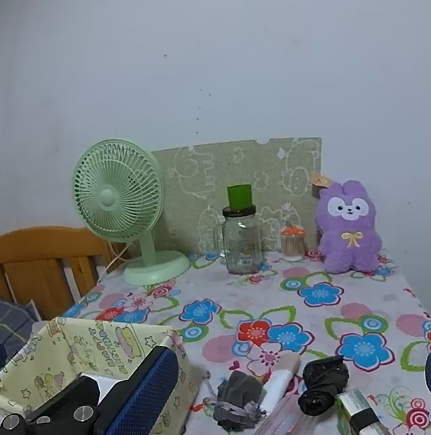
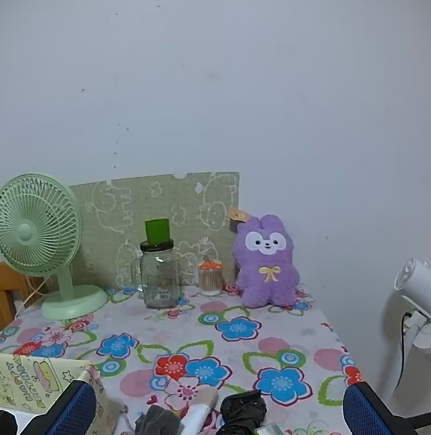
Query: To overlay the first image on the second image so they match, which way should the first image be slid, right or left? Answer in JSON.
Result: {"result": "left"}
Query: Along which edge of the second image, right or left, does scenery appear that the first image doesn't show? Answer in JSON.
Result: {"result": "right"}
